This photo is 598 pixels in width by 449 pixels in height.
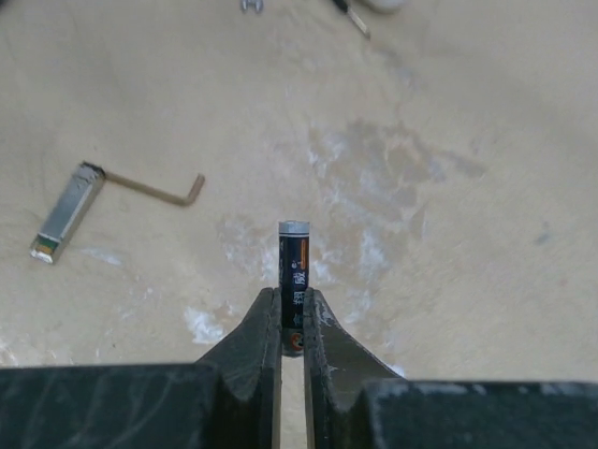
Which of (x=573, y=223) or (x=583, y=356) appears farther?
(x=573, y=223)

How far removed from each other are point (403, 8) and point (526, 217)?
179mm

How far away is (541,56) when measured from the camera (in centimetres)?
33.9

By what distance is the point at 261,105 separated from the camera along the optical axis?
0.301m

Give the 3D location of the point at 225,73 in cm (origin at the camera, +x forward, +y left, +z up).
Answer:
(30.8, 4.8, 10.0)

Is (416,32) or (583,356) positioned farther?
(416,32)

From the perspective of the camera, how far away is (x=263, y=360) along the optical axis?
0.087m

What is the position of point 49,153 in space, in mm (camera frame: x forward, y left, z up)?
(275, 148, 42)

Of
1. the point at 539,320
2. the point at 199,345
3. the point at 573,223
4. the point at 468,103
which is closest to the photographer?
the point at 199,345

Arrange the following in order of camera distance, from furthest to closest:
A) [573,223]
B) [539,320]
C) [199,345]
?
1. [573,223]
2. [539,320]
3. [199,345]

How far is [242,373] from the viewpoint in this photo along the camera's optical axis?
7.9cm

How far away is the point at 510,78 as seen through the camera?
1.079 feet

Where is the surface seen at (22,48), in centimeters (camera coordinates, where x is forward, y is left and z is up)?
(30.1, 18.1, 11.5)

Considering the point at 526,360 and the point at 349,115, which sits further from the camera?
the point at 349,115

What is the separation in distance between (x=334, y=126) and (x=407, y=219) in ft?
0.251

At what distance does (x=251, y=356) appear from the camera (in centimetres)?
8.9

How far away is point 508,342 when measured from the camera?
258mm

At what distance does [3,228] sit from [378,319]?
213 millimetres

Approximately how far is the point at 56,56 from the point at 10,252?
135 mm

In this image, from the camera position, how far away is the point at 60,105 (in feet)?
0.946

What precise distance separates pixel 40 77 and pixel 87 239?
117mm

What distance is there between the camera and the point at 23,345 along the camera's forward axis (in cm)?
23.5

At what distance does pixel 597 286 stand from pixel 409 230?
0.383ft
